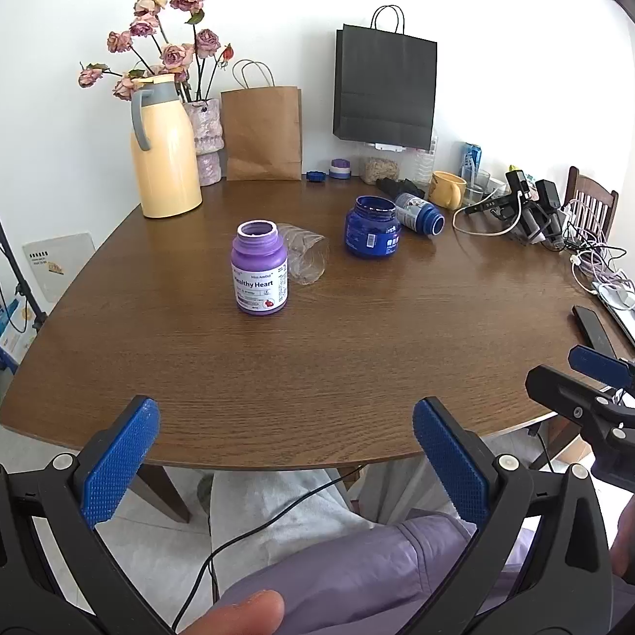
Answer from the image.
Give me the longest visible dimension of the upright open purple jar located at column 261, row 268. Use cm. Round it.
About 11cm, I think.
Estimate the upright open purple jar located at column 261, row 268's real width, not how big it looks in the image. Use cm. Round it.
Best guess: 6cm.
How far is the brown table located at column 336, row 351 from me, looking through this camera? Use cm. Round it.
Looks like 31cm.
